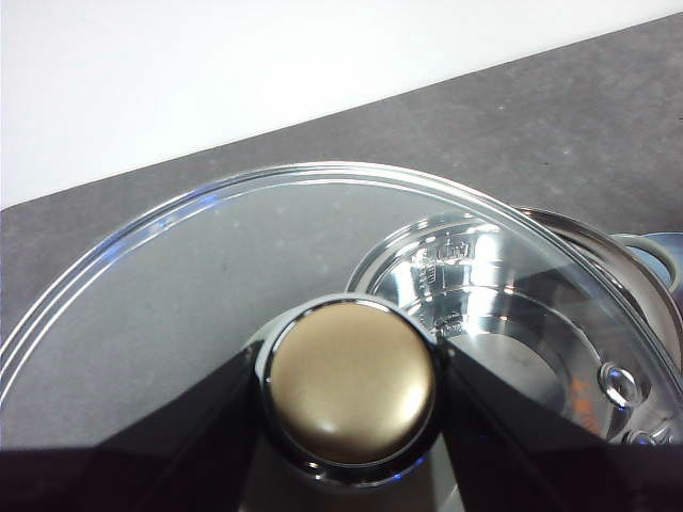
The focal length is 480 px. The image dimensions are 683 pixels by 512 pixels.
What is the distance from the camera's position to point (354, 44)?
762mm

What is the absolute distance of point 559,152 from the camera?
692mm

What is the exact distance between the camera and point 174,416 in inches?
3.50

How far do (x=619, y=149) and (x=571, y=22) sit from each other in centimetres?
33.2

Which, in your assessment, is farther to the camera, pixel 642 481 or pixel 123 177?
pixel 123 177

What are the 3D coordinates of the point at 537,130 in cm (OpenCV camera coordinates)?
(28.4, -19.1, 73.6)

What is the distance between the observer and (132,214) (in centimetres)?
72.3

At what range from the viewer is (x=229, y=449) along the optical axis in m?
0.10

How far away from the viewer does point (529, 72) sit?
0.86 meters

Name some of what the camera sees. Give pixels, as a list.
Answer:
- lid (202, 277)

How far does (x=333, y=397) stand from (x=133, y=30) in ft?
2.29

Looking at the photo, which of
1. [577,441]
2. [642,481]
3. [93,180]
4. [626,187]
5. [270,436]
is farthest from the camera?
[93,180]

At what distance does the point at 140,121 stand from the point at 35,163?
164 millimetres

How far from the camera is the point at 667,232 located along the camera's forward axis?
0.57m

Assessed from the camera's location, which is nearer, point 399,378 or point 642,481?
point 642,481

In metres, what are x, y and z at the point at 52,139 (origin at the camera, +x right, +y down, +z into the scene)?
(-0.429, -0.170, 0.705)

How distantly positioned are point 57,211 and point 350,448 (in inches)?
31.57

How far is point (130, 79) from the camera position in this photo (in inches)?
27.03
